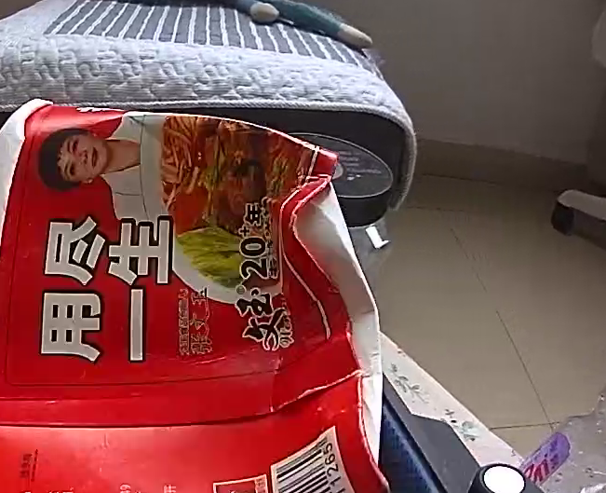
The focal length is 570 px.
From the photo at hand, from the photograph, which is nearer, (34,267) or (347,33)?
(34,267)

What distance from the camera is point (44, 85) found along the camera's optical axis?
1.881ft

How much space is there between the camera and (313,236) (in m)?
0.116

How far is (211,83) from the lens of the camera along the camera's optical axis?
0.595 metres

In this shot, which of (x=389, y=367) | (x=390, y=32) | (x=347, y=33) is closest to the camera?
(x=389, y=367)

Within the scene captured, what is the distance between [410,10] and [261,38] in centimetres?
60.2

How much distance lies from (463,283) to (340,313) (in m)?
0.972

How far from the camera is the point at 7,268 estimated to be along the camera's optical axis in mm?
110

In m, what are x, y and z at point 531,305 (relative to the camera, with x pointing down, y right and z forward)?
(0.110, 0.435, 1.020)

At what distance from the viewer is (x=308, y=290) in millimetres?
113

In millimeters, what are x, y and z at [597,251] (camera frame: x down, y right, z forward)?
(19, 712, 1245)

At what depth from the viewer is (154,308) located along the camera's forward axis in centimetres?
11.3

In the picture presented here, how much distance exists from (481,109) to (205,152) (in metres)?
1.317

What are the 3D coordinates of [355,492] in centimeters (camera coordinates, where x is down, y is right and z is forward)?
(4.1, 1.1, 9.2)

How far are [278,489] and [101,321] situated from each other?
0.049m

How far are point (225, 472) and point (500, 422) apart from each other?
0.777 meters

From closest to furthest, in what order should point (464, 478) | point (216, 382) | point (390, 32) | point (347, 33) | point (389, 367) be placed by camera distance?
point (464, 478), point (216, 382), point (389, 367), point (347, 33), point (390, 32)

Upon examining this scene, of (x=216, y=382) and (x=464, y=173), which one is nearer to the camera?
(x=216, y=382)

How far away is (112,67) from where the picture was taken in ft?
1.921

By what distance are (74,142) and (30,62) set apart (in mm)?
547

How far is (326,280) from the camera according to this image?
11.3 cm

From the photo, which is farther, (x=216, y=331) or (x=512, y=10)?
(x=512, y=10)

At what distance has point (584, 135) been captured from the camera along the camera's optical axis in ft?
4.607
